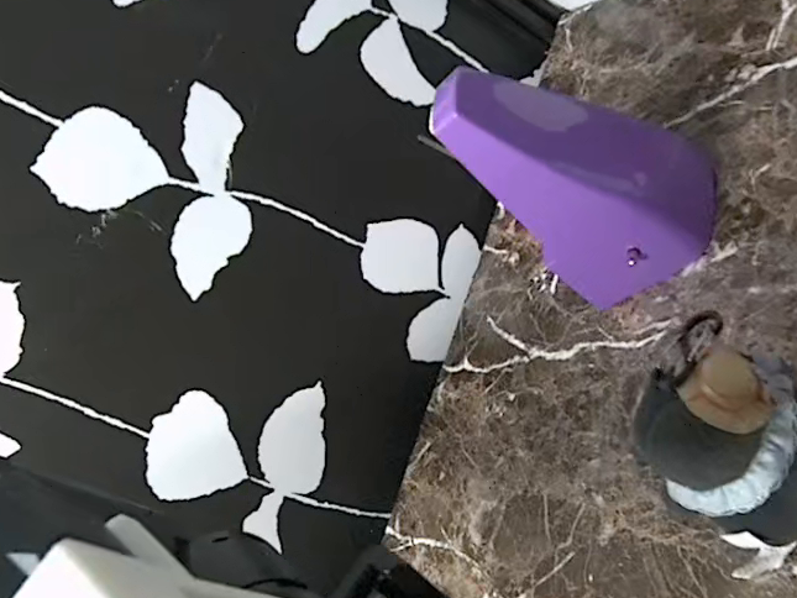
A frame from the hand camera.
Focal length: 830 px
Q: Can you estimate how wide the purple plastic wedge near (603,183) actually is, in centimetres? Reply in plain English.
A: Looks like 10.0cm.
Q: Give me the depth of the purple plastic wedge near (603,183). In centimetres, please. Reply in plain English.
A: Estimated at 54.2cm.
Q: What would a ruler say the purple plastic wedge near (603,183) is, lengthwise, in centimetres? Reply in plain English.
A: around 17.0cm
